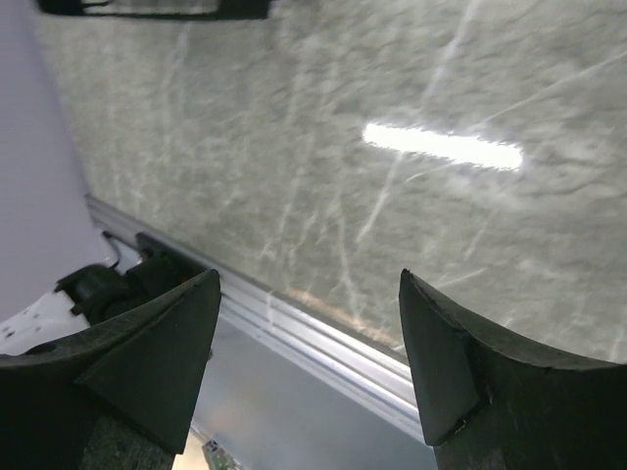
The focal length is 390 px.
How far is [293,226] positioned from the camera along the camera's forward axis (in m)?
0.38

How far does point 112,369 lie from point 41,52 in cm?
73.7

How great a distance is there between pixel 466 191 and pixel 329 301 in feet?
0.62

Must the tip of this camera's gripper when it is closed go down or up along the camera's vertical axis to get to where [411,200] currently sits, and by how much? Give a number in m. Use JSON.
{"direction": "up", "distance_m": 0.043}

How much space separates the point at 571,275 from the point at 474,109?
11.8 centimetres

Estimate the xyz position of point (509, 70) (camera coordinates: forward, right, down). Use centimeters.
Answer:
(21.2, 10.5, -9.1)

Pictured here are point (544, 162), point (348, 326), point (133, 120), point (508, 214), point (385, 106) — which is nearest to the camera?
point (544, 162)

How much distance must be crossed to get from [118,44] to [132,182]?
20.1 centimetres

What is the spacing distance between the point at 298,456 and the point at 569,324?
0.49m

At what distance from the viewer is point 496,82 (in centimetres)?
21.9

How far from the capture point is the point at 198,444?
2.918 ft

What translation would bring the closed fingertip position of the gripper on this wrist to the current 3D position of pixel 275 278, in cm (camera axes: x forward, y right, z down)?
(28.9, -4.6, 3.3)

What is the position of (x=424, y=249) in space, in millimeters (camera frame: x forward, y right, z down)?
(295, 79, 12)

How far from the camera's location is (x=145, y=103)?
0.47 m

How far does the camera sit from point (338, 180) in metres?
0.32

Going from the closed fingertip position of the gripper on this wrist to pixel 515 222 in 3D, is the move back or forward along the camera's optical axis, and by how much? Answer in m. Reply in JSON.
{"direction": "forward", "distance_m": 0.094}

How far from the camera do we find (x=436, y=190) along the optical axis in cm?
26.9

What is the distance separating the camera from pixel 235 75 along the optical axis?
1.147ft

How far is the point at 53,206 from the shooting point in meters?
0.69

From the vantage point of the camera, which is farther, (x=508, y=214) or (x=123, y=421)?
(x=508, y=214)

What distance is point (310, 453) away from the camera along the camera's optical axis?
56.2 centimetres

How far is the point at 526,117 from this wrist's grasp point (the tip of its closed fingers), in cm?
16.2

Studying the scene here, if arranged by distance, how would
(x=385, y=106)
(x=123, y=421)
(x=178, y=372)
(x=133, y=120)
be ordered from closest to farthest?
(x=123, y=421)
(x=178, y=372)
(x=385, y=106)
(x=133, y=120)

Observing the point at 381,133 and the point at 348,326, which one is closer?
the point at 381,133

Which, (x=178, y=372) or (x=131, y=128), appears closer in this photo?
(x=178, y=372)

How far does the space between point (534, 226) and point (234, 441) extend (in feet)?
2.40

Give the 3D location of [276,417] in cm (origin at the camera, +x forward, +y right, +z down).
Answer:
(58.6, -6.7, 28.3)
